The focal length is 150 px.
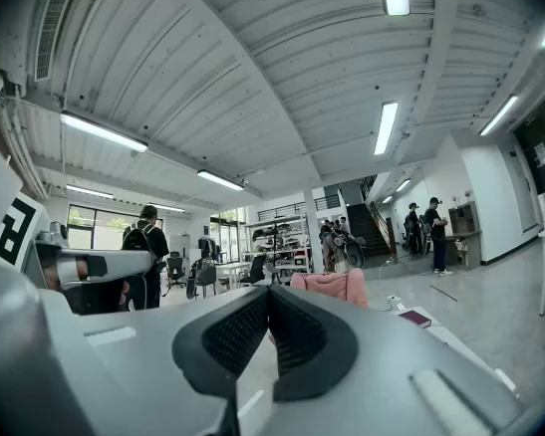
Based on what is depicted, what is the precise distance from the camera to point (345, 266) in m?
2.214

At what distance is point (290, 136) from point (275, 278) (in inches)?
108.63

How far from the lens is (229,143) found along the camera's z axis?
2294mm

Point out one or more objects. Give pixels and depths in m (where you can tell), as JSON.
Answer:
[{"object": "red book", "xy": [415, 317]}, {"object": "armchair", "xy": [332, 285], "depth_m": 1.202}]

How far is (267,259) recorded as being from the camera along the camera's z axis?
3.762 meters

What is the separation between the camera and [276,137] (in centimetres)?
228.1

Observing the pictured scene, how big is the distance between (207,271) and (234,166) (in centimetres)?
235.5

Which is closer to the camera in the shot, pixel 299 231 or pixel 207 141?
pixel 207 141

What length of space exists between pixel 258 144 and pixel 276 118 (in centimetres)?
62.6

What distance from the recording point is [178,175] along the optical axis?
116.69 inches

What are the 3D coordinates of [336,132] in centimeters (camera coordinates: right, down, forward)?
(108.3, -143.9, 223.5)

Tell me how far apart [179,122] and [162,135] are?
1.342ft

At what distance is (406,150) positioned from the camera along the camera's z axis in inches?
94.52

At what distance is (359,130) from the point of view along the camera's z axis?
217.2cm

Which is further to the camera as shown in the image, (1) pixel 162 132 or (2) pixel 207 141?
(2) pixel 207 141

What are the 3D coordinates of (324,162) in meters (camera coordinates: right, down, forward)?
(1.177, -1.252, 3.203)

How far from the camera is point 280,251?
355.5 cm
